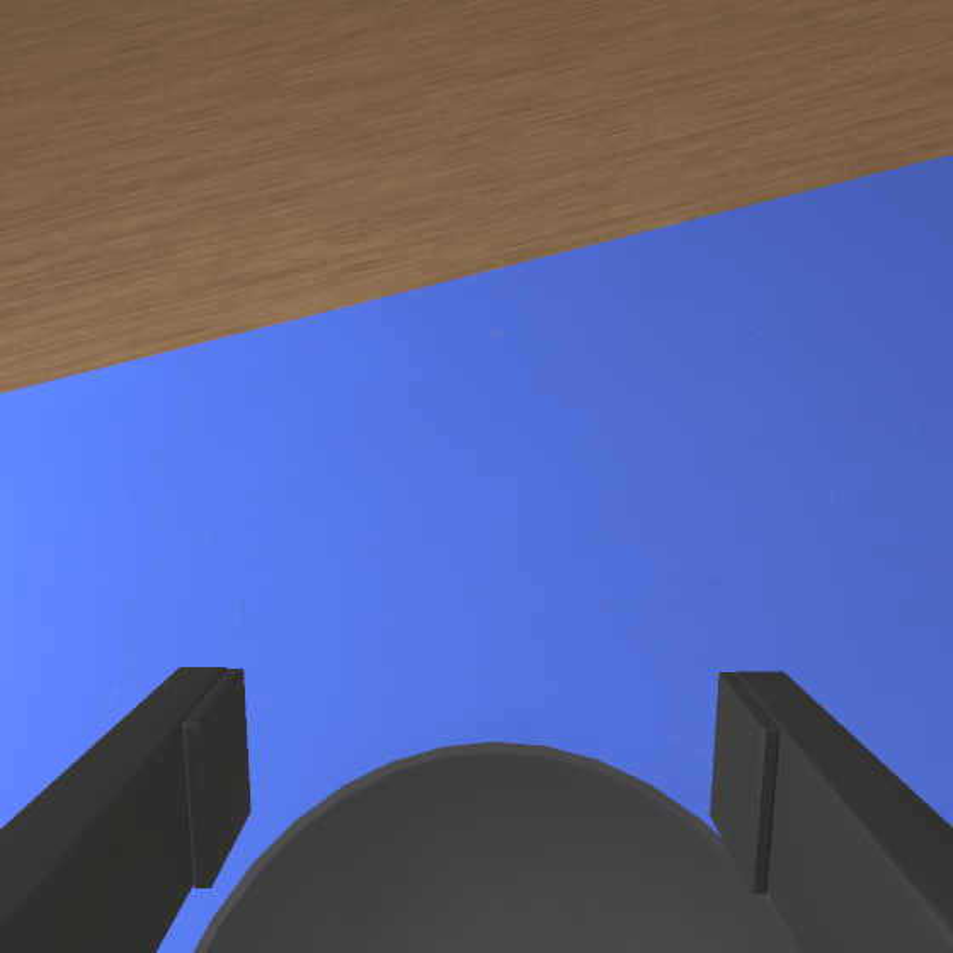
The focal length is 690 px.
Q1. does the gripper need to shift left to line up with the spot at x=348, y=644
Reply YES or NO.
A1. YES

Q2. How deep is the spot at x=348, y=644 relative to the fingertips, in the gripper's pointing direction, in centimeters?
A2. 16.2 cm

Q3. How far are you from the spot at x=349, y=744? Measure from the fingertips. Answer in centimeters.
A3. 16.7 cm

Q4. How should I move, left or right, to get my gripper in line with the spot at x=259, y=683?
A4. Left

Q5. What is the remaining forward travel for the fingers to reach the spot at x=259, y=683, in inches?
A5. 6.1 in

